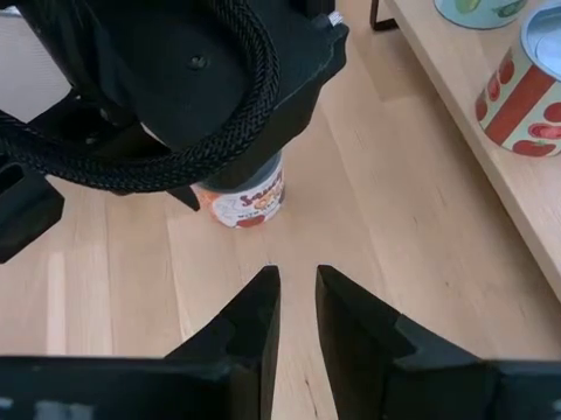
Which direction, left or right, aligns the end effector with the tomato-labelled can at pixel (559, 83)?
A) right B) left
A
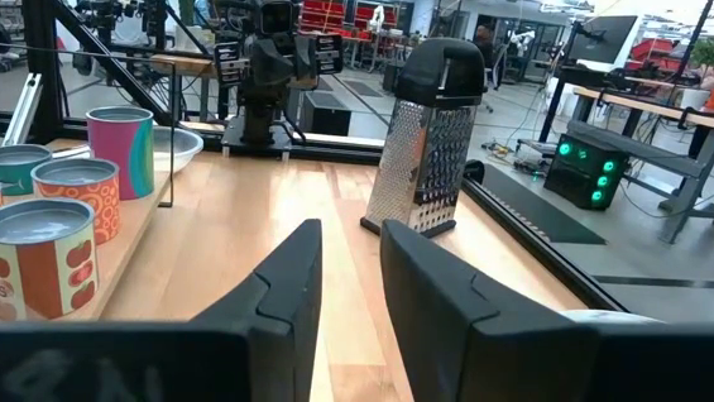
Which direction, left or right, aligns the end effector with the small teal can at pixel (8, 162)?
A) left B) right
A
